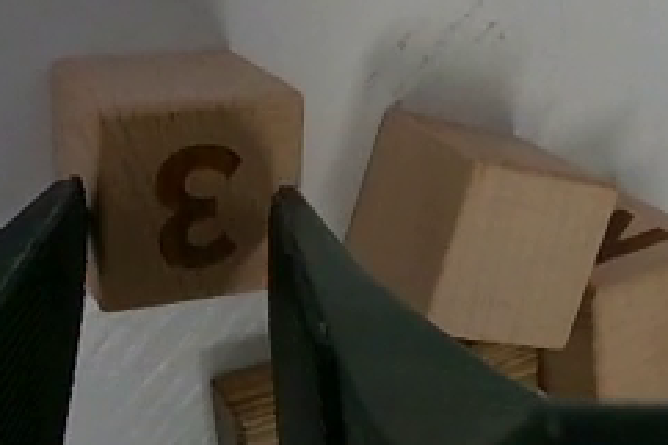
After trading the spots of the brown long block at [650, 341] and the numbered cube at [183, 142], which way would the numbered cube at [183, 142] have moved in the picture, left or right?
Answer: right
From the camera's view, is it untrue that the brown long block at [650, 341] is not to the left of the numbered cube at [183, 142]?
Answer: no
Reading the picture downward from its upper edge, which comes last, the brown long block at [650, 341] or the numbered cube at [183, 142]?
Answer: the brown long block
